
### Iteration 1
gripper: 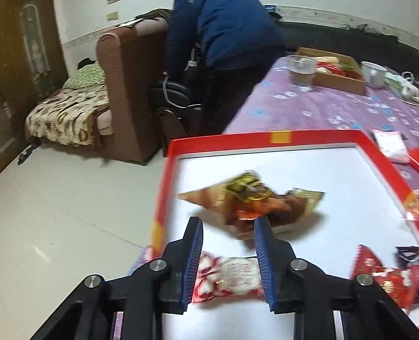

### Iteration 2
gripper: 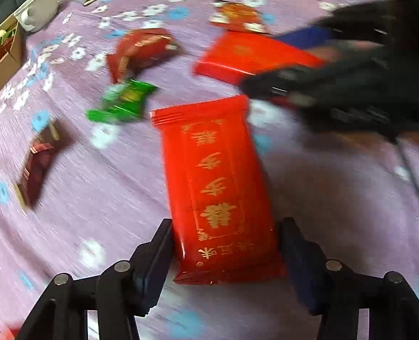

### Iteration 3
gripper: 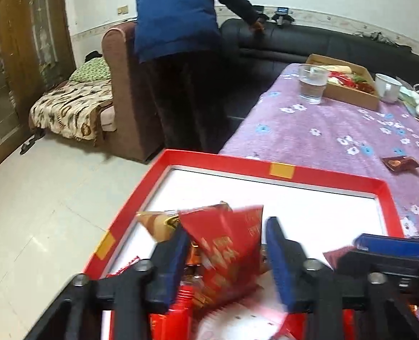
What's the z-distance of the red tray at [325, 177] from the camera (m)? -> 0.210 m
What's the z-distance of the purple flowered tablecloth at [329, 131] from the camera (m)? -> 0.331 m
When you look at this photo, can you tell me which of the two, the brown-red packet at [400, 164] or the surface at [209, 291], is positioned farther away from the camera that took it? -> The brown-red packet at [400, 164]
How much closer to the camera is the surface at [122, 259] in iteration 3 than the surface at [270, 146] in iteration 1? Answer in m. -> 0.093 m
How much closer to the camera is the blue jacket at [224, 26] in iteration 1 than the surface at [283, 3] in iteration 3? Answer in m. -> 0.458 m
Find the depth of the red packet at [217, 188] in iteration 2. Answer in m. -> 0.111 m
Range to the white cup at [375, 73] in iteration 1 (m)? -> 0.445 m
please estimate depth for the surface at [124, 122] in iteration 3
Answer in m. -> 1.285 m
